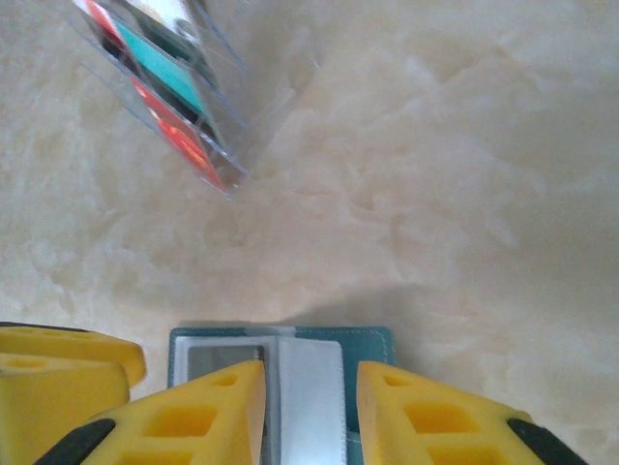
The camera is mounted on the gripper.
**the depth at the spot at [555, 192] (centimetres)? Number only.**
16.4

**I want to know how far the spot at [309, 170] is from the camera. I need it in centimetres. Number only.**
22.6

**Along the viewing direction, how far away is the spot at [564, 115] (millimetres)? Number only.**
168

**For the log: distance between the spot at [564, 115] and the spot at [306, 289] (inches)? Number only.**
5.9

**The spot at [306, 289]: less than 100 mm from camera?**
Nope.

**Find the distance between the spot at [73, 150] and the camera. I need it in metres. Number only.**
0.356

